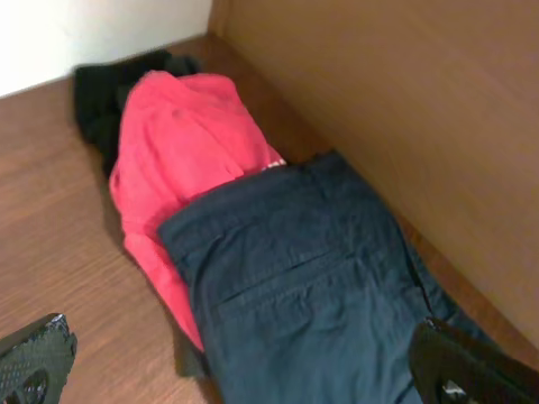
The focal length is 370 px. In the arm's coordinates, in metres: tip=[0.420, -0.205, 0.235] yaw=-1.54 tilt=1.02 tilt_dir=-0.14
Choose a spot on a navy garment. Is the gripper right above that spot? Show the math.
Navy garment: pixel (317, 291)
Where the gripper would land: (161, 401)
Error right in the picture ≈ 0.121 m
Error up in the picture ≈ 0.085 m
Picture right, in the arm's axes = (cos(yaw), sin(yaw)) = (cos(-1.54), sin(-1.54)) = (0.031, -1.000)
Picture up, in the arm's axes = (-sin(yaw), cos(yaw)) = (1.000, 0.031)
Move = error right × picture right + error up × picture up = 0.121 × (0.031, -1.000) + 0.085 × (1.000, 0.031) = (0.089, -0.118) m
New position = tip + move = (0.420, -0.205) + (0.089, -0.118) = (0.509, -0.323) m
Distance to move = √(0.089² + (-0.118)²) = 0.148 m
Lined up (within 0.02 m)? 0.148 ≥ 0.02, so no
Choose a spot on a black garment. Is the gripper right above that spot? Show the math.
Black garment: pixel (104, 82)
Where the gripper would land: (161, 401)
Error right in the picture ≈ -0.108 m
Error up in the picture ≈ 0.326 m
Picture right, in the arm's axes = (cos(yaw), sin(yaw)) = (cos(-1.54), sin(-1.54)) = (0.031, -1.000)
Picture up, in the arm's axes = (-sin(yaw), cos(yaw)) = (1.000, 0.031)
Move = error right × picture right + error up × picture up = -0.108 × (0.031, -1.000) + 0.326 × (1.000, 0.031) = (0.323, 0.118) m
New position = tip + move = (0.420, -0.205) + (0.323, 0.118) = (0.743, -0.087) m
Distance to move = √(0.323² + 0.118²) = 0.344 m
Lined up (within 0.02 m)? 0.344 ≥ 0.02, so no
